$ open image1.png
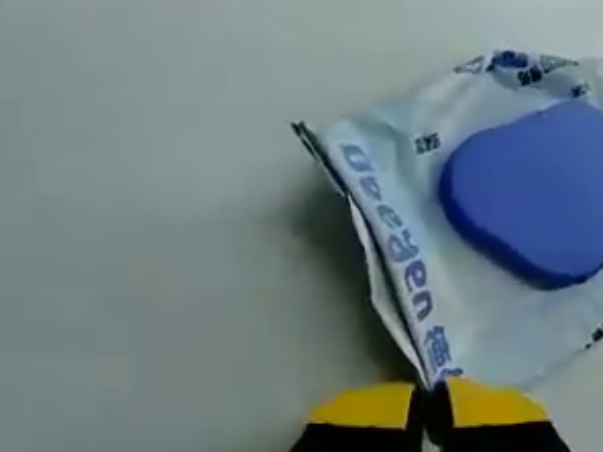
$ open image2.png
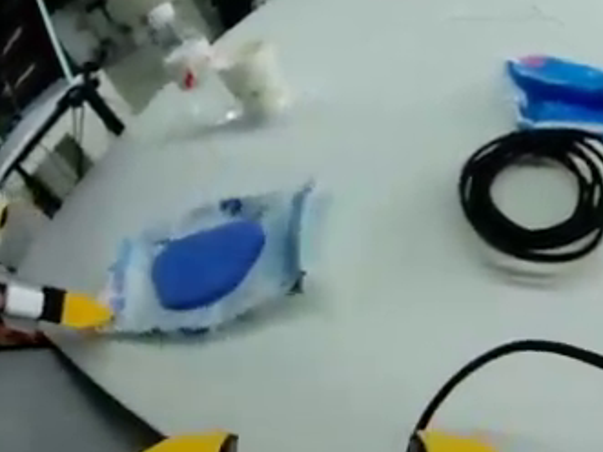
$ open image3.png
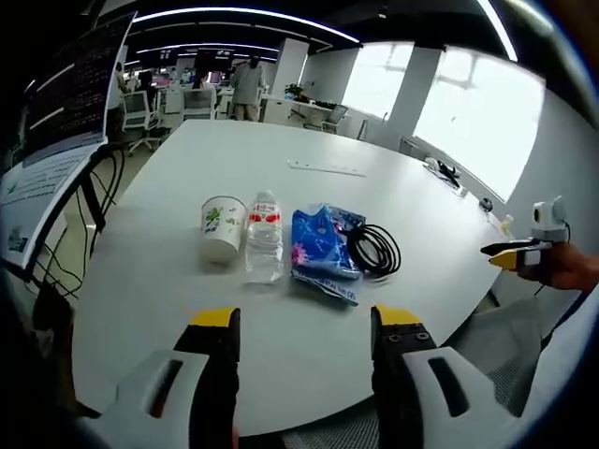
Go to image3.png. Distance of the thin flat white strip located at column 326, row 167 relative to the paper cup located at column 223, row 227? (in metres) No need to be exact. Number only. 0.49
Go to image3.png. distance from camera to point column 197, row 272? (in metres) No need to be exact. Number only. 0.24
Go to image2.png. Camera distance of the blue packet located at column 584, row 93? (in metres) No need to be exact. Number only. 0.24
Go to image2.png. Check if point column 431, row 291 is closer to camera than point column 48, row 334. yep
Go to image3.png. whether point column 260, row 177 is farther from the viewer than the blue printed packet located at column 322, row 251 yep
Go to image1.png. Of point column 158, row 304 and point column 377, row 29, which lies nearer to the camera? point column 158, row 304
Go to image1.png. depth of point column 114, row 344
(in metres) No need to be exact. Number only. 0.12
